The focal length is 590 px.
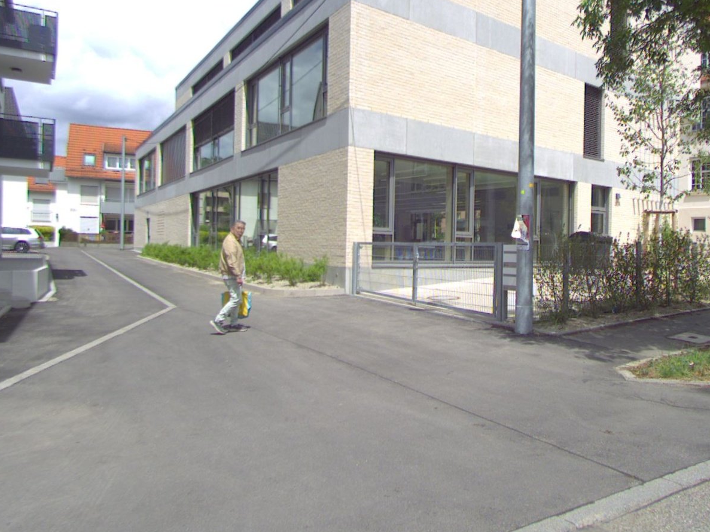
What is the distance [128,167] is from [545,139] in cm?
4641

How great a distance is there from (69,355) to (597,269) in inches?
316

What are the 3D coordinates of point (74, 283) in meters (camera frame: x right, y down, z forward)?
(-7.91, 0.45, 17.49)

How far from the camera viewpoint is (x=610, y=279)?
1029 cm

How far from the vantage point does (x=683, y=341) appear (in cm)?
842

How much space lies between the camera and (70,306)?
1213 centimetres

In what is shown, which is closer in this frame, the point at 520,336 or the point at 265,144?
the point at 520,336

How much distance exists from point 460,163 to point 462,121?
121 cm

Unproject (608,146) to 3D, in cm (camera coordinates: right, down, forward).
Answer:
(961, -437, 2172)

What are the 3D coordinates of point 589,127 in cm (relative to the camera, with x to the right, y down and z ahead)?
(877, -500, 2148)

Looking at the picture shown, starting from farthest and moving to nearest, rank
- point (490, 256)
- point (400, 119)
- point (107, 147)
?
1. point (107, 147)
2. point (400, 119)
3. point (490, 256)

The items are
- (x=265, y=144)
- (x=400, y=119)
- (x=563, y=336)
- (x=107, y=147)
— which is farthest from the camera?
(x=107, y=147)

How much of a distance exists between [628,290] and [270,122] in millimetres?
16590

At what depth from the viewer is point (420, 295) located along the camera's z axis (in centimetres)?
1372

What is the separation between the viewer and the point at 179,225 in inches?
1265

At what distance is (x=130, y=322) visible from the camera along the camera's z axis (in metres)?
10.5

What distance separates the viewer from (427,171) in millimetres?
18429

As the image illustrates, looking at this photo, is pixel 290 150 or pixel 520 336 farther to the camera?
pixel 290 150

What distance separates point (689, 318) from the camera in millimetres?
10187

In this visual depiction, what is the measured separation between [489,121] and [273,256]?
758 cm

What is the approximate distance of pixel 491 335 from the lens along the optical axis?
876cm

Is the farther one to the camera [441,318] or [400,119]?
[400,119]

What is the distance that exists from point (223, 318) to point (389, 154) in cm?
818
